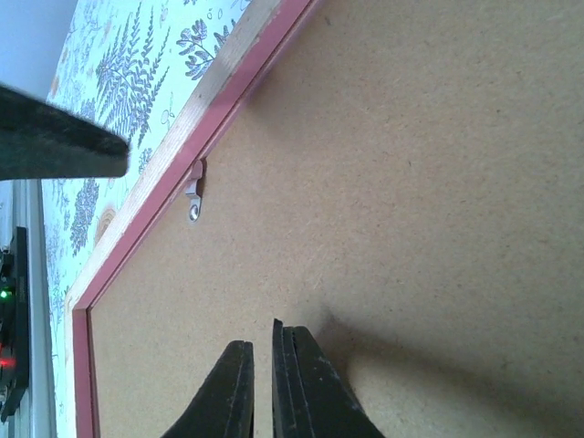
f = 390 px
1. Which is further off, the spot at pixel <386, 111> or the spot at pixel <520, 203>? Return JSON.
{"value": "spot at pixel <386, 111>"}
2. Which is further off, the spot at pixel <237, 198> or the spot at pixel <483, 340>? Return JSON.
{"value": "spot at pixel <237, 198>"}
3. Which is further off, the spot at pixel <482, 119> or the spot at pixel <158, 96>? Return JSON.
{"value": "spot at pixel <158, 96>"}
4. How far apart, point to point, are the spot at pixel <386, 111> and the spot at pixel <482, 119> (centimeters)? A rough figure will do. Return JSON.
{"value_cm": 2}
